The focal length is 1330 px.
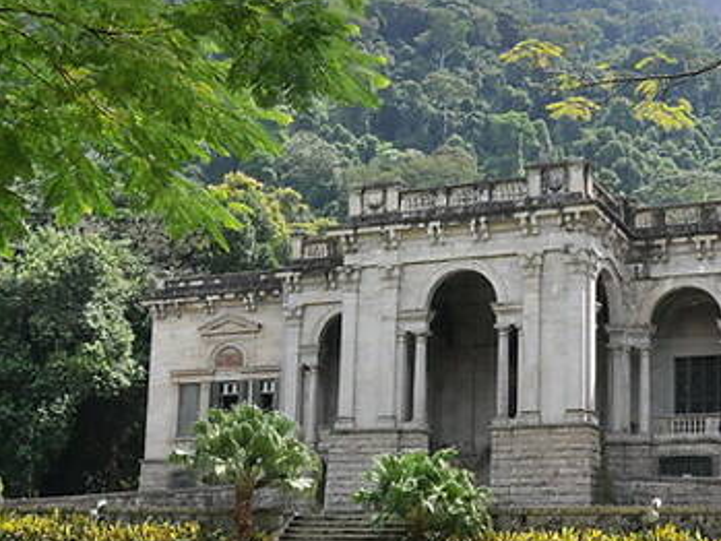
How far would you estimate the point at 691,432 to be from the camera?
3504cm

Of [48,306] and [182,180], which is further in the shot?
[48,306]

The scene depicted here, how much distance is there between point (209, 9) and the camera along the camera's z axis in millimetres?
7119

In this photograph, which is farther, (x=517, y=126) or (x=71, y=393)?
(x=517, y=126)

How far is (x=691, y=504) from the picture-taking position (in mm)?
30813

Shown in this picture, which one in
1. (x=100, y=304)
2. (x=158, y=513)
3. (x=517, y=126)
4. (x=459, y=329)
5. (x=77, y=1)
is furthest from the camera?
(x=517, y=126)

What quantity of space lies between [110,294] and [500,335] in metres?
18.5

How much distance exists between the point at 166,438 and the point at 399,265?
10421 mm

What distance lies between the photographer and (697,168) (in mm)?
78262

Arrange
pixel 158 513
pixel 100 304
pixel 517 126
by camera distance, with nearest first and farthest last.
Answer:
pixel 158 513
pixel 100 304
pixel 517 126

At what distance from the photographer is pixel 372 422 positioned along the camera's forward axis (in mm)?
35379

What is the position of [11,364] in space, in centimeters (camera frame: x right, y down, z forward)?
(-1192, 321, 4504)

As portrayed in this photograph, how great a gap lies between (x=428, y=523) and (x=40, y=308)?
78.2 feet

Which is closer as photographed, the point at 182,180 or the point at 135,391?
the point at 182,180

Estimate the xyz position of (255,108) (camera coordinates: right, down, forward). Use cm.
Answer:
(-62, -95, 791)

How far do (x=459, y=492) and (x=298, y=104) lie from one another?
19.9 meters

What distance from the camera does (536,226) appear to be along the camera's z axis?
34.2 m

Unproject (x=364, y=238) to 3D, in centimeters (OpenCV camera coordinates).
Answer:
(11, -87, 3670)

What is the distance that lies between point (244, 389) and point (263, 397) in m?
0.73

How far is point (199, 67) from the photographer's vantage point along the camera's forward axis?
7434 mm

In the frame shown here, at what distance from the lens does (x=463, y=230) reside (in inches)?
1388

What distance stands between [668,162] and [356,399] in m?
47.4

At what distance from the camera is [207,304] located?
42.1 metres
